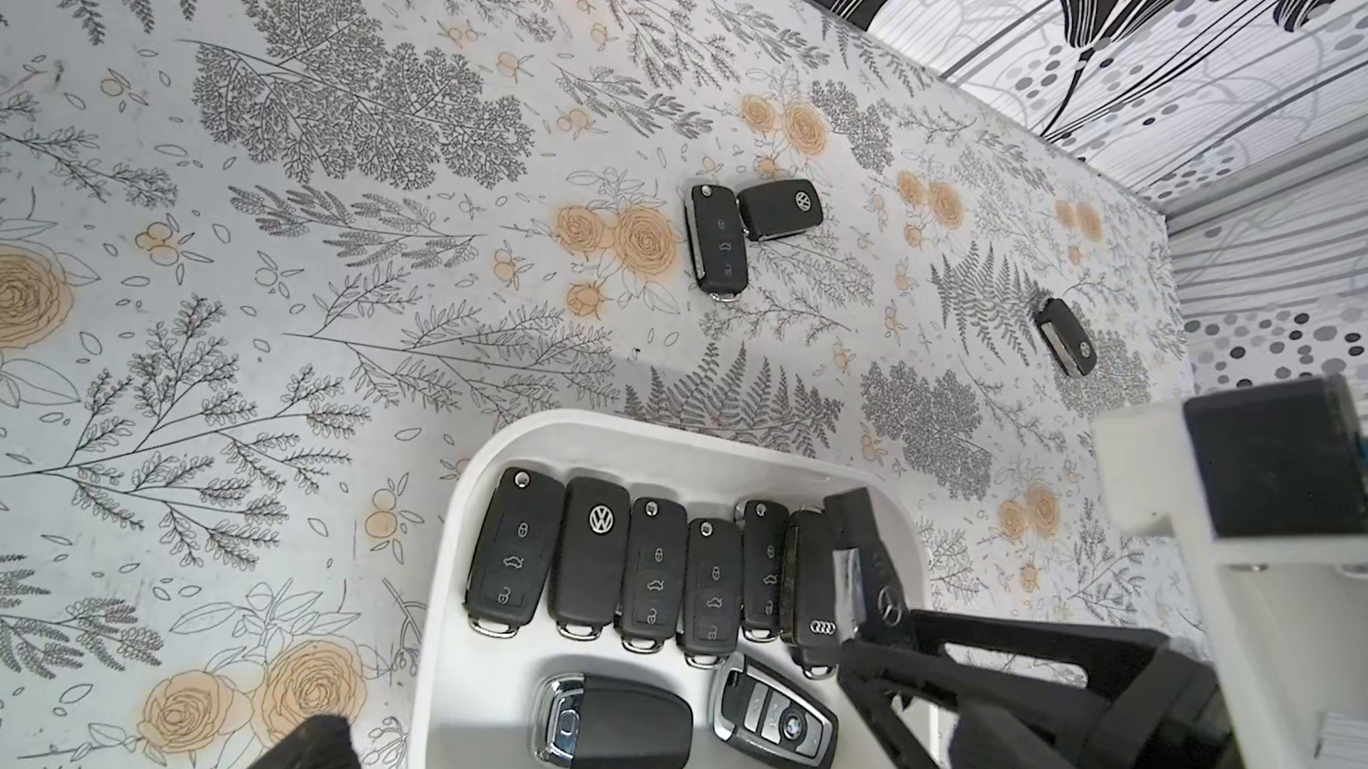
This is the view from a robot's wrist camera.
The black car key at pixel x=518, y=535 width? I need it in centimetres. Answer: 3.4 cm.
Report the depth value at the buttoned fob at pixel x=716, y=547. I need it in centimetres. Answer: 32.6 cm.
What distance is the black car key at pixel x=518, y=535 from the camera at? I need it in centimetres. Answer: 28.1 cm.
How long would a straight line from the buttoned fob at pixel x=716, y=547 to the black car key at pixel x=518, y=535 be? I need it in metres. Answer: 0.106 m.
